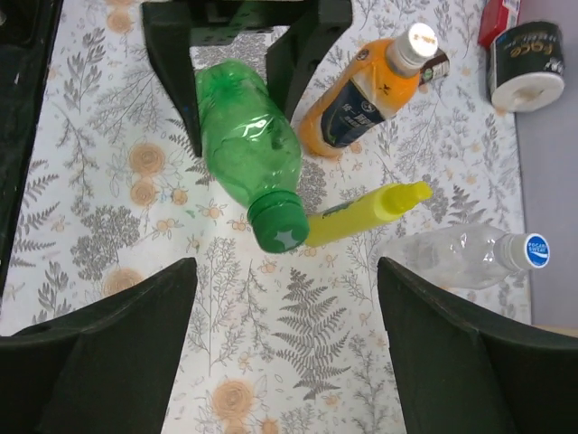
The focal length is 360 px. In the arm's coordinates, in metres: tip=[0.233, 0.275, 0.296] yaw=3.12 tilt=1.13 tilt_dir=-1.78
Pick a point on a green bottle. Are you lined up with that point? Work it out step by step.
Green bottle: pixel (251, 148)
Going straight down, the gripper lands at: (198, 287)
Offset right in the image ≈ -0.005 m (as if seen from straight overhead; perspective puts the point's pixel right of the landing spot)
Offset up in the image ≈ 0.071 m
Image right, in the arm's axes = (cos(yaw), sin(yaw)) = (cos(3.12), sin(3.12)) = (-1.000, 0.022)
Image up, in the arm's axes = (-sin(yaw), cos(yaw)) = (-0.022, -1.000)
Move = offset right * image right + offset up * image up = -0.005 * (-1.000, 0.022) + 0.071 * (-0.022, -1.000) = (0.003, -0.071) m
Target = tip + move = (0.233, 0.275) + (0.003, -0.071) = (0.236, 0.204) m
Length of the move = sqrt(0.003^2 + (-0.071)^2) = 0.071 m
Lined up (within 0.02 m)? 0.071 >= 0.02, so no
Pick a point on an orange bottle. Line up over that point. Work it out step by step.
Orange bottle: pixel (377, 83)
Going straight down, the gripper lands at: (198, 287)
Offset right in the image ≈ 0.122 m
Offset up in the image ≈ 0.176 m
Image right, in the arm's axes = (cos(yaw), sin(yaw)) = (cos(3.12), sin(3.12)) = (-1.000, 0.022)
Image up, in the arm's axes = (-sin(yaw), cos(yaw)) = (-0.022, -1.000)
Move = offset right * image right + offset up * image up = 0.122 * (-1.000, 0.022) + 0.176 * (-0.022, -1.000) = (-0.126, -0.173) m
Target = tip + move = (0.233, 0.275) + (-0.126, -0.173) = (0.107, 0.102) m
Length of the move = sqrt((-0.126)^2 + (-0.173)^2) = 0.214 m
Lined up before the move (within 0.02 m)? 0.214 >= 0.02, so no
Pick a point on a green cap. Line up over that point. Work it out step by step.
Green cap: pixel (277, 219)
Going straight down, the gripper lands at: (198, 287)
Offset right in the image ≈ 0.006 m
Offset up in the image ≈ 0.027 m
Image right, in the arm's axes = (cos(yaw), sin(yaw)) = (cos(3.12), sin(3.12)) = (-1.000, 0.022)
Image up, in the arm's axes = (-sin(yaw), cos(yaw)) = (-0.022, -1.000)
Move = offset right * image right + offset up * image up = 0.006 * (-1.000, 0.022) + 0.027 * (-0.022, -1.000) = (-0.007, -0.027) m
Target = tip + move = (0.233, 0.275) + (-0.007, -0.027) = (0.226, 0.248) m
Length of the move = sqrt((-0.007)^2 + (-0.027)^2) = 0.028 m
Lined up before the move (within 0.02 m)? 0.028 >= 0.02, so no
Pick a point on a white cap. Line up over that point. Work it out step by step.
White cap: pixel (416, 45)
Going straight down, the gripper lands at: (198, 287)
Offset right in the image ≈ 0.127 m
Offset up in the image ≈ 0.183 m
Image right, in the arm's axes = (cos(yaw), sin(yaw)) = (cos(3.12), sin(3.12)) = (-1.000, 0.022)
Image up, in the arm's axes = (-sin(yaw), cos(yaw)) = (-0.022, -1.000)
Move = offset right * image right + offset up * image up = 0.127 * (-1.000, 0.022) + 0.183 * (-0.022, -1.000) = (-0.131, -0.180) m
Target = tip + move = (0.233, 0.275) + (-0.131, -0.180) = (0.102, 0.095) m
Length of the move = sqrt((-0.131)^2 + (-0.180)^2) = 0.223 m
Lined up before the move (within 0.02 m)? 0.223 >= 0.02, so no
